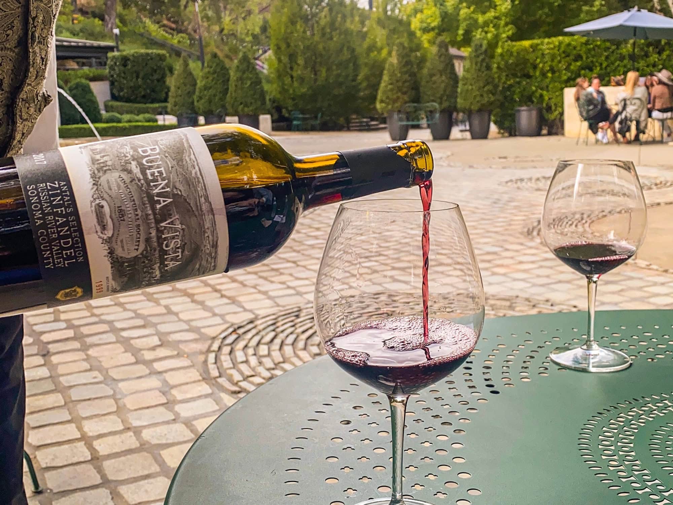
Can you estimate how wide the wine bottle label actually is?
~9.0 cm.
What's the actual width across the bottle neck?
~3.2 cm.
Please estimate the real-world length of the bottle neck, taking its longest visible dimension.
~9.4 cm.
How do the red wine in glass at pixel <401, 351> and the bottle neck compare, which is closer to the camera?
The red wine in glass.
How long is the pouring stream of red wine?
~10.3 cm.
Estimate the actual length of the red wine in glass at pixel <401, 351>.
~8.4 cm.
